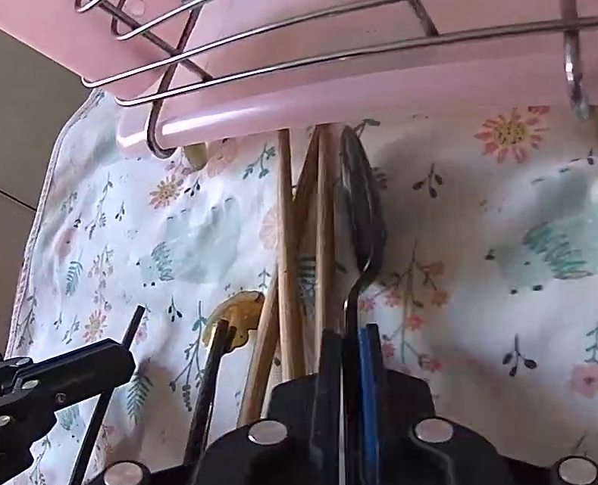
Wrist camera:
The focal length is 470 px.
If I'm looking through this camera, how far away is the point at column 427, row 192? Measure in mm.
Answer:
144 millimetres
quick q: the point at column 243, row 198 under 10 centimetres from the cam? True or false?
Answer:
false
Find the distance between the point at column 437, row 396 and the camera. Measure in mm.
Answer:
124 millimetres
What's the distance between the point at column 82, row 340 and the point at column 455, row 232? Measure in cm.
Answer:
20.5 centimetres
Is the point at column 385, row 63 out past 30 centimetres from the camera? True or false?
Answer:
false
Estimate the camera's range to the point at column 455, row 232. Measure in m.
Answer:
0.134 metres
